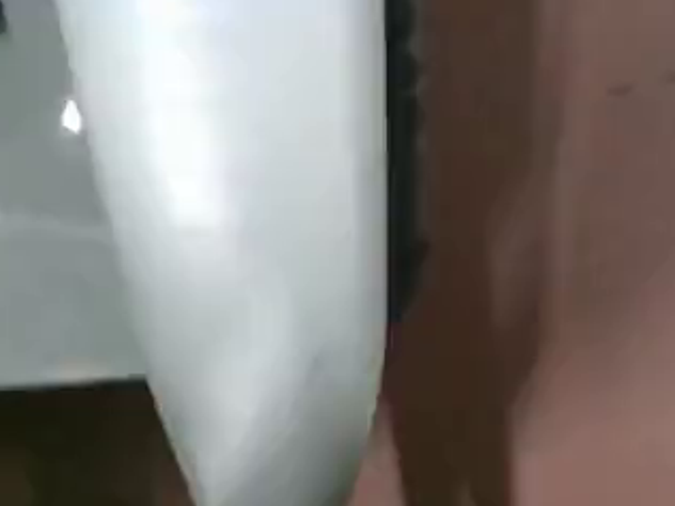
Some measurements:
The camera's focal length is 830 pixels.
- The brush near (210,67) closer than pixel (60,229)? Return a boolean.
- True
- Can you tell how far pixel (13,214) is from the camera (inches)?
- Approximately 6.5 in.
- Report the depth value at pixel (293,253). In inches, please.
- It's 4.1 in away.
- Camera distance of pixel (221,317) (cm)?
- Approximately 10.5 cm.
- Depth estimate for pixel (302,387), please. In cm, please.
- Pixel (302,387) sits about 11.0 cm away.
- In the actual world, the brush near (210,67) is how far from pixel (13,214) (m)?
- About 0.088 m, straight-line.
